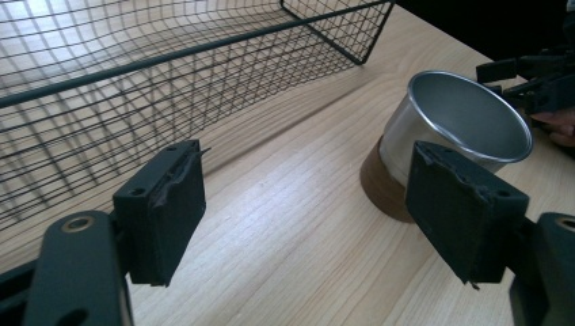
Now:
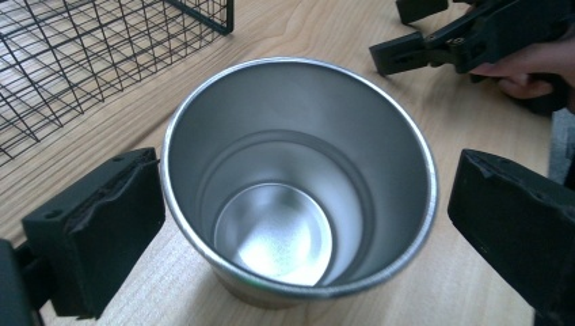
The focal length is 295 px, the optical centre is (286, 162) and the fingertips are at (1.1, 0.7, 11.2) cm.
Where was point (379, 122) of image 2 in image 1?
[492, 113]
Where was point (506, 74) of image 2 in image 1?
[559, 122]
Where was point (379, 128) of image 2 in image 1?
[490, 116]
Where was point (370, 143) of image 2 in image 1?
[482, 125]
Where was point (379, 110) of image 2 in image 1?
[493, 105]
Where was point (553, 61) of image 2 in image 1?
out of view
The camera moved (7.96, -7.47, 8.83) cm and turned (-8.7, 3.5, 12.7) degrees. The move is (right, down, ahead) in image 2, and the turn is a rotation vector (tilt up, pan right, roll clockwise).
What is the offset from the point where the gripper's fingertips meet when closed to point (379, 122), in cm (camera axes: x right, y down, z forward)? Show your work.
Match in image 1: (492, 113)
Lens distortion: small
Without the rotation = (492, 113) rotated by (8.7, -3.5, -12.7) degrees = (455, 25)
Parallax in y = 25 − 122 = -97 px
Pixels from centre = 25 − 162 = -137 px
Depth = (focal length × move down − pixels from centre × move ahead) / parallax = (295 × (-7.47) − (-137) × 8.83) / (-97) = (-2203.65 − (-1209.71)) / (-97) = -993.94 / (-97) = 10.2 cm
Right of the camera = (x − centre x) × depth / focal length = (379 − 286) × 10.2 / 295 = 3.2 cm
Down from the camera = (y − centre y) × depth / focal length = (122 − 162) × 10.2 / 295 = -1.4 cm
Offset = (right, down, depth) − fingertips = (3.2, -1.4, 10.2) − (1.1, 0.7, 11.2) = (2.1, -2.1, -1.0) cm
Between the fingers? no
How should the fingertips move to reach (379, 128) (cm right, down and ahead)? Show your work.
Match in image 1: (490, 116)
Lens distortion: small
Without the rotation = (490, 116) rotated by (8.7, -3.5, -12.7) degrees = (453, 29)
Parallax in y = 29 − 128 = -99 px
Pixels from centre = 29 − 162 = -133 px
Depth = (focal length × move down − pixels from centre × move ahead) / parallax = (295 × (-7.47) − (-133) × 8.83) / (-99) = (-2203.65 − (-1174.39)) / (-99) = -1029.26 / (-99) = 10.4 cm
Right of the camera = (x − centre x) × depth / focal length = (379 − 286) × 10.4 / 295 = 3.3 cm
Down from the camera = (y − centre y) × depth / focal length = (128 − 162) × 10.4 / 295 = -1.2 cm
Offset = (right, down, depth) − fingertips = (3.3, -1.2, 10.4) − (1.1, 0.7, 11.2) = (2.2, -1.9, -0.8) cm
Between the fingers? no
